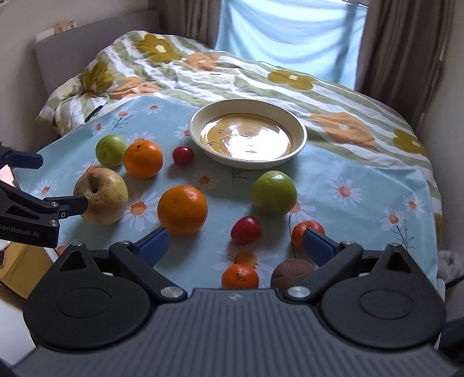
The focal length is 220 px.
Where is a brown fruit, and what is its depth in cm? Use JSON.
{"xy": [291, 275], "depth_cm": 18.3}
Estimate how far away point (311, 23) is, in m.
1.17
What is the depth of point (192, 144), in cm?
36.6
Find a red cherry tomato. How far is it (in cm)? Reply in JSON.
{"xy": [246, 230], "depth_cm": 23.2}
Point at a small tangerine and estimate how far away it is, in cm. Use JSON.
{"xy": [240, 276], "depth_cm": 18.6}
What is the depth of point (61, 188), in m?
0.28
